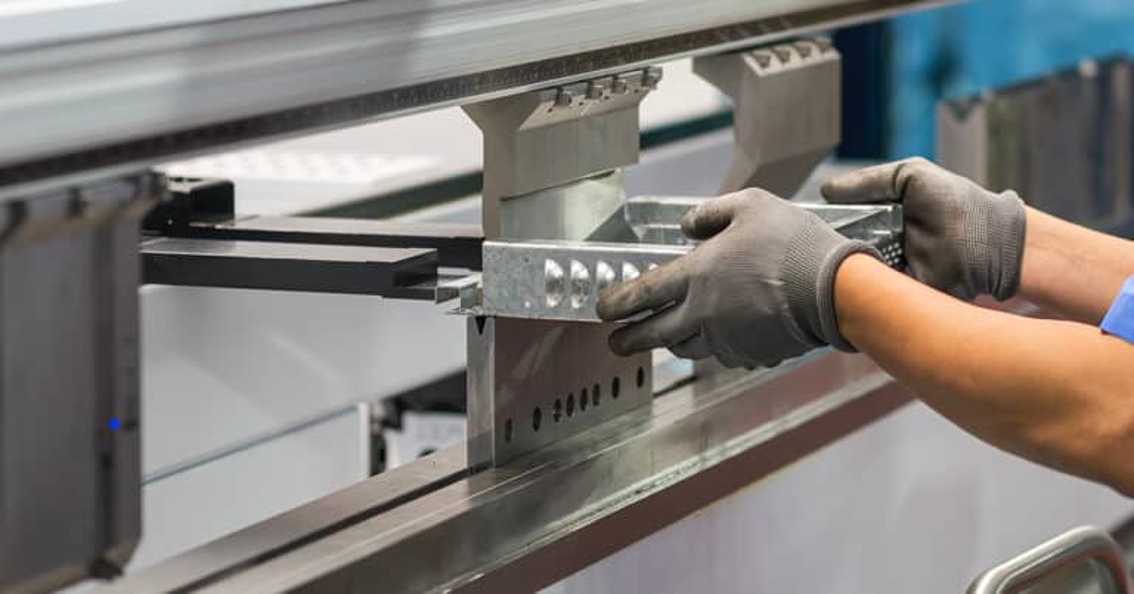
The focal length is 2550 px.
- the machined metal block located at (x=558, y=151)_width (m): 0.11
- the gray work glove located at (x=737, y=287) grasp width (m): 0.12
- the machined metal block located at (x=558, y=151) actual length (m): 0.17
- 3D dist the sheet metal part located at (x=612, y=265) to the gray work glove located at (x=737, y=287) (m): 0.09
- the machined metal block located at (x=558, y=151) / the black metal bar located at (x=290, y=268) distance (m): 0.25
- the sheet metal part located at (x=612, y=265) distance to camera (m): 1.74
